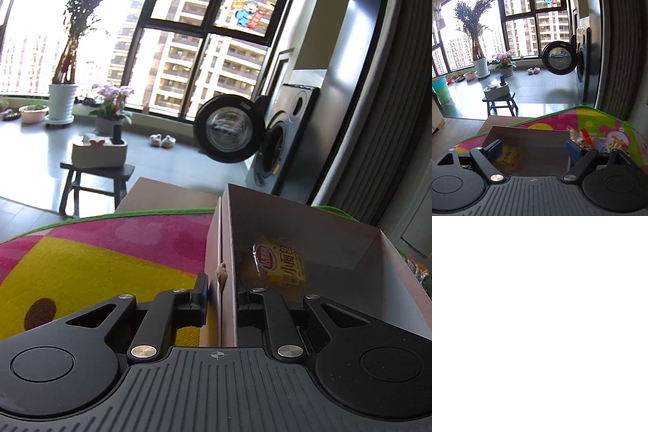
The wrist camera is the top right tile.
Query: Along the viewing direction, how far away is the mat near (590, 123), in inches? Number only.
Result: 14.7
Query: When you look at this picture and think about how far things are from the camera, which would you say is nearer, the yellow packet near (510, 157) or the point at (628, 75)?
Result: yellow packet near (510, 157)
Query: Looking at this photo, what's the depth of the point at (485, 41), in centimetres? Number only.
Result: 228.0
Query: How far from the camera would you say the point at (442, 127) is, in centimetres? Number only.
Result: 121.8
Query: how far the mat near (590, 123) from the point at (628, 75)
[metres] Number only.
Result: 0.582
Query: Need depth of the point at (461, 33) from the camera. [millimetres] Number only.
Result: 2119
